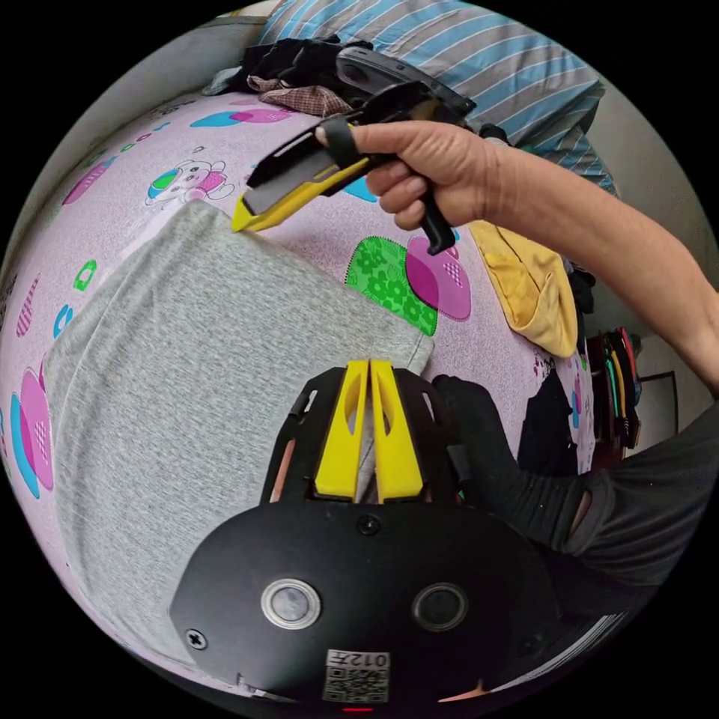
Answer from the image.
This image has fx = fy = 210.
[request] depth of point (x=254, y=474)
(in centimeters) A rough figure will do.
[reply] Approximately 15 centimeters.
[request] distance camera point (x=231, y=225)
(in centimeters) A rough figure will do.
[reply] Approximately 17 centimeters.
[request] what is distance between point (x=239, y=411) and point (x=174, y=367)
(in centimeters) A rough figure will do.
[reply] Approximately 7 centimeters.
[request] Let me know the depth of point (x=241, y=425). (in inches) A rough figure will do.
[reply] Approximately 6 inches.
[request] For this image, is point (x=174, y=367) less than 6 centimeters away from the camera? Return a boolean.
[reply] False
